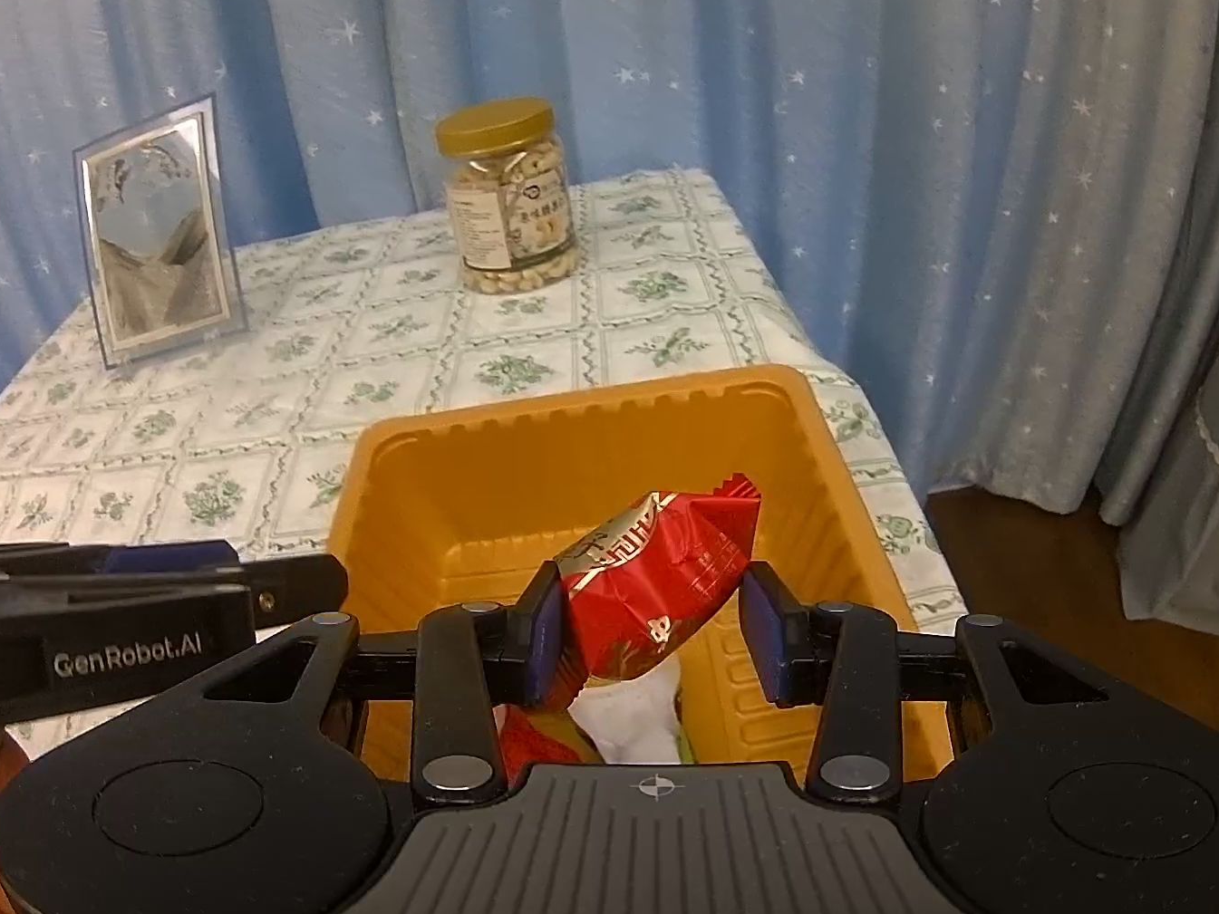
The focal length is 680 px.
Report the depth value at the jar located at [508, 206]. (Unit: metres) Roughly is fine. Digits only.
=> 0.48
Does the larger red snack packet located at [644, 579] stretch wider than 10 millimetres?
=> yes
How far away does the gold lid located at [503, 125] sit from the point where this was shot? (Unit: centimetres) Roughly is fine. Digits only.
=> 46
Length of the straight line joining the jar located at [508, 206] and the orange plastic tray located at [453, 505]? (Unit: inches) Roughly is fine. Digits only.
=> 10
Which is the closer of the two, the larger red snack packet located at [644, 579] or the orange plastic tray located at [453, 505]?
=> larger red snack packet
